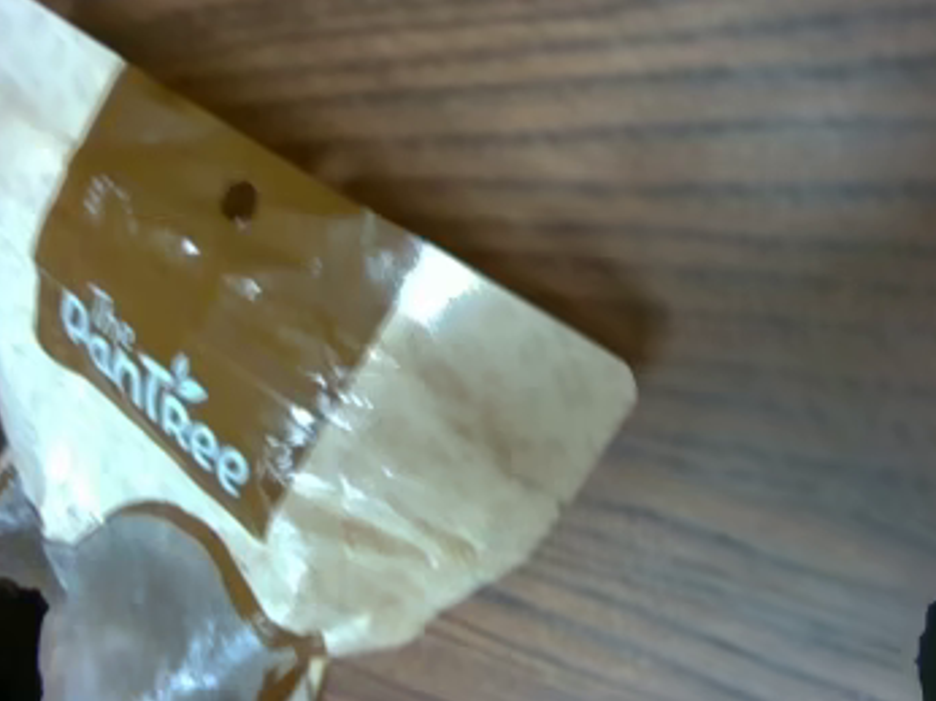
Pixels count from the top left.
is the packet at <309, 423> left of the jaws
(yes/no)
Yes.

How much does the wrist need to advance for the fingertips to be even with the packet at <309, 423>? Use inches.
2.5

